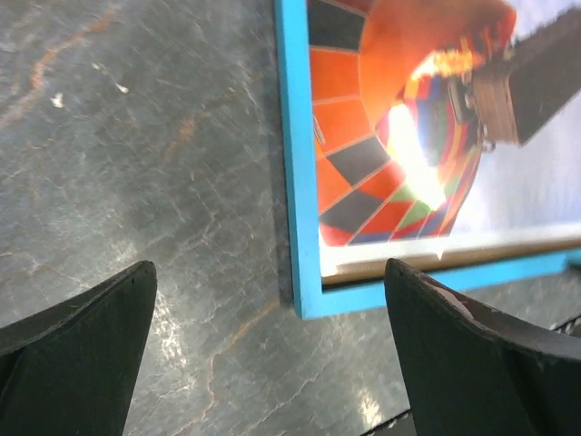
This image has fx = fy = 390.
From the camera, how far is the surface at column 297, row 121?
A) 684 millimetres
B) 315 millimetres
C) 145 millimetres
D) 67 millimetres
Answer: B)
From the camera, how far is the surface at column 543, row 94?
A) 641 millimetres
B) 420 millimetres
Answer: B)
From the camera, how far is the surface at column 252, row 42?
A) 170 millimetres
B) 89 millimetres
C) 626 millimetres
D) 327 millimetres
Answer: D)
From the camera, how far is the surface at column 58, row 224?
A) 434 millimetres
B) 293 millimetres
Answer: B)
